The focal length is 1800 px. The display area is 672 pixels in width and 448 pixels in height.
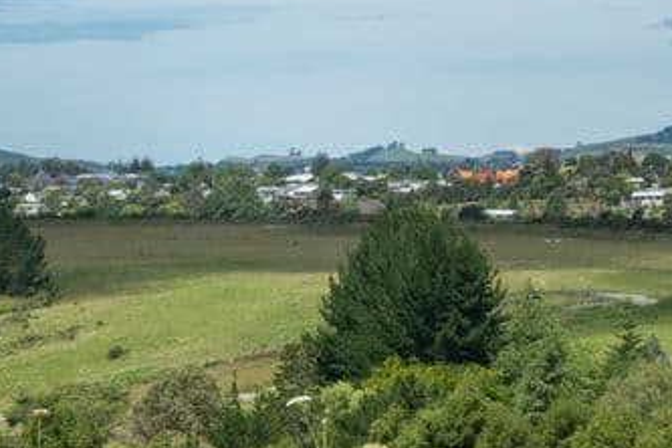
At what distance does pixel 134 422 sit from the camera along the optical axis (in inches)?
2571

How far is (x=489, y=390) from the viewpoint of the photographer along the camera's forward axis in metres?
66.4

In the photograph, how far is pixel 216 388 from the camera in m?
66.8

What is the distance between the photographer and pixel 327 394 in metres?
62.7

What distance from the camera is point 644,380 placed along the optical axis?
64278 mm

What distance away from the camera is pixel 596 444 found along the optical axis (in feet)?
64.3

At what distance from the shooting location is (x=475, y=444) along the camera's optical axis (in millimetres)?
20312

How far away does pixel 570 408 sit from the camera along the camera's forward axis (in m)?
20.2

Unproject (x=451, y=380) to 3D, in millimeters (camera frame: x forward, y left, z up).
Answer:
(70265, -4507, -6129)

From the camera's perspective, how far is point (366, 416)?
2071 inches

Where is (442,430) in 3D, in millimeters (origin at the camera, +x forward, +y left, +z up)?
(20362, -1215, -2350)

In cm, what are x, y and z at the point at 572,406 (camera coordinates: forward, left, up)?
(2009, -265, -205)
